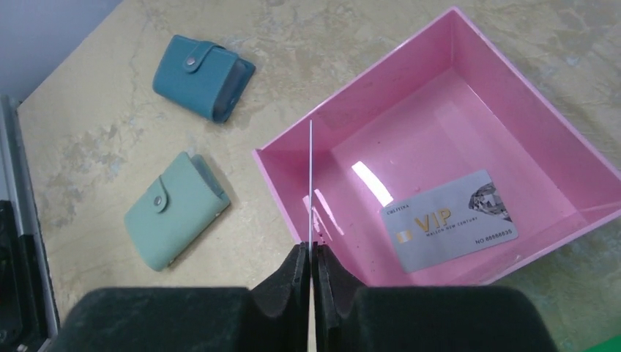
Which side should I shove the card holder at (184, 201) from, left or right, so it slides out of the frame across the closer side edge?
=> right
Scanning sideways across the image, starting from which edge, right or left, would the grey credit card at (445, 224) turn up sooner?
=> right
